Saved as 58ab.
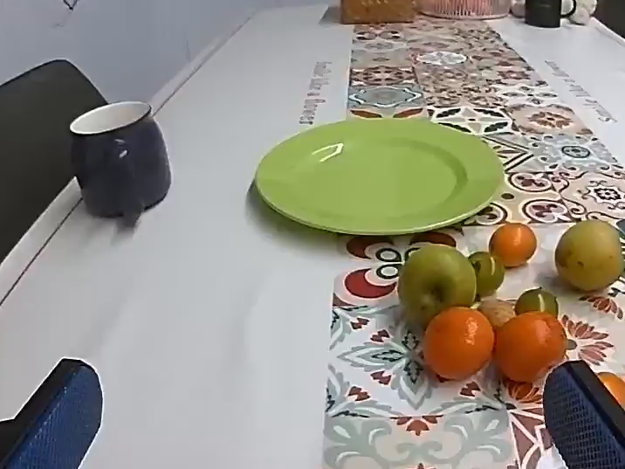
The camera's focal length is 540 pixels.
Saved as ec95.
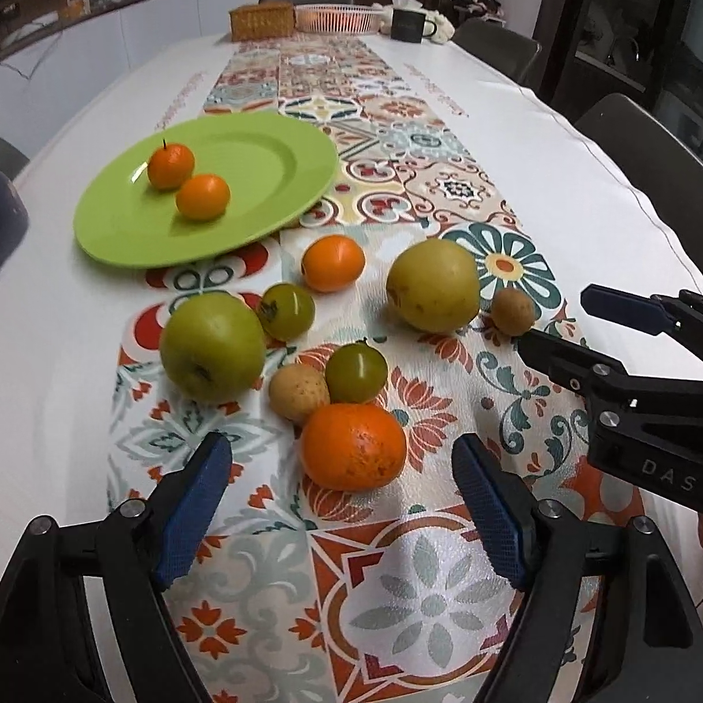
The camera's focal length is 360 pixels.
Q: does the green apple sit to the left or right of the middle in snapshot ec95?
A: left
